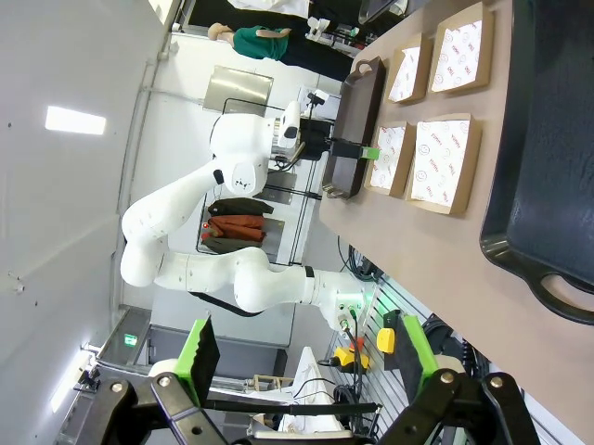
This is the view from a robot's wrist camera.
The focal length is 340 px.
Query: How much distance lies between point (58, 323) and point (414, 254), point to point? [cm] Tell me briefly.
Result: 316.4 cm
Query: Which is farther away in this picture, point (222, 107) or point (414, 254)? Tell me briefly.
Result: I'd go with point (222, 107).
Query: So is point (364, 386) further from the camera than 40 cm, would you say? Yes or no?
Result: Yes.
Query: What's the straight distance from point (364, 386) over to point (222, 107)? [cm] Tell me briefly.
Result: Estimated: 401.6 cm.
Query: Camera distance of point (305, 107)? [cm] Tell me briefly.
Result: The camera is 67.1 cm from point (305, 107).
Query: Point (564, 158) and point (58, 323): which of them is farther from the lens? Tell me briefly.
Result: I'd go with point (58, 323).
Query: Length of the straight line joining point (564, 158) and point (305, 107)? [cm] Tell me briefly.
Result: Around 51.6 cm.
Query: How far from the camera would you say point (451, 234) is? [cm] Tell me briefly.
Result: Estimated at 45.7 cm.
